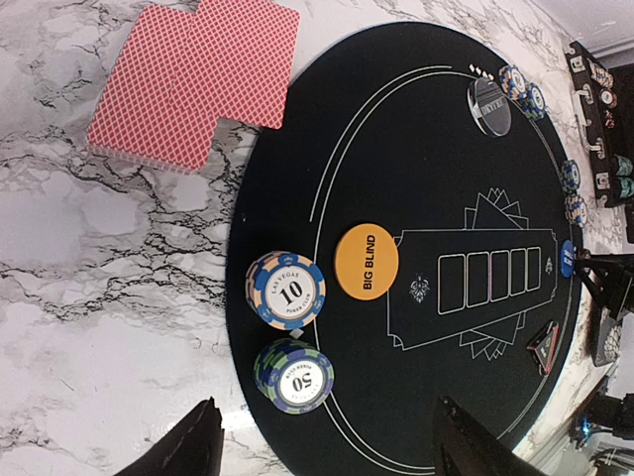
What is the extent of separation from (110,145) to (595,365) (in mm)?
659

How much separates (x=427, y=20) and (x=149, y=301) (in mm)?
320

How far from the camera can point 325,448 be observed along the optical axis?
0.665 feet

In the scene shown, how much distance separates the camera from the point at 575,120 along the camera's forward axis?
408 millimetres

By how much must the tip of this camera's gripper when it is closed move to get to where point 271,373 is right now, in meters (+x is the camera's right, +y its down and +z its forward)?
(-0.028, 0.015, 0.073)

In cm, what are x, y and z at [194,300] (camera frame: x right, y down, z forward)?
(-7.0, 3.0, 17.1)

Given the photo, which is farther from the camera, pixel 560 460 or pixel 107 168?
pixel 560 460

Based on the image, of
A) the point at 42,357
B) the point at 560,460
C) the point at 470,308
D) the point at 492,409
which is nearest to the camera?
the point at 42,357

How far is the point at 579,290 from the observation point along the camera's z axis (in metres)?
0.387

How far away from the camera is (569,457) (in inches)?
17.39

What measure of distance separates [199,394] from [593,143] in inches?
24.97

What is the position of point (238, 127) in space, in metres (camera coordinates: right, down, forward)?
(-0.049, -0.068, 0.181)

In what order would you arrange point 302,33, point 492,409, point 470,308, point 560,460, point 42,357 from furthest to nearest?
point 560,460 > point 492,409 > point 470,308 > point 302,33 > point 42,357

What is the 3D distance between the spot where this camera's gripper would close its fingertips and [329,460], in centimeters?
14.9

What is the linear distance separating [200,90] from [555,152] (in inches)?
16.52

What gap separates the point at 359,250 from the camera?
0.211m

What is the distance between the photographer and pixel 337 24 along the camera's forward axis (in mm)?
211

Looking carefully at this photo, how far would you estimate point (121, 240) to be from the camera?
0.153 m

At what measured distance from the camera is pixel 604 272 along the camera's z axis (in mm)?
323

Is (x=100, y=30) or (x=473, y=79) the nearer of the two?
(x=100, y=30)

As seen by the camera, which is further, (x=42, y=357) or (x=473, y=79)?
(x=473, y=79)

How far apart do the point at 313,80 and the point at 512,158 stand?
0.225 m

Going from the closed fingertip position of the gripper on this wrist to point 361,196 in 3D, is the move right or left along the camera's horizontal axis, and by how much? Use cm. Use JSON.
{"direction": "right", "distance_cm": 2.3}

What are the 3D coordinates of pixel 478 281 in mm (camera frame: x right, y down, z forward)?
(136, 32, 270)

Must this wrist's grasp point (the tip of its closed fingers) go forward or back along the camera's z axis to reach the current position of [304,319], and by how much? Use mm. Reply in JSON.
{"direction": "forward", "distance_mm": 82}

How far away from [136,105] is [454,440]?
189mm

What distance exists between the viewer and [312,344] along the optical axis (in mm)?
199
